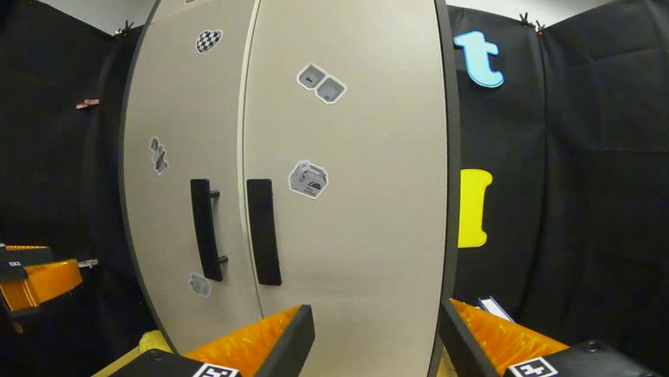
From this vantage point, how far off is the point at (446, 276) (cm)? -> 34.0 cm
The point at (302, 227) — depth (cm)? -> 32.9 cm
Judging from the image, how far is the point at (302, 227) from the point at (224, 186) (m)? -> 0.115 m
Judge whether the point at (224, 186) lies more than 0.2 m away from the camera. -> Yes
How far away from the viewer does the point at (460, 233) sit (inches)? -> 35.9 in
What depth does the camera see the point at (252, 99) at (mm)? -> 315 mm
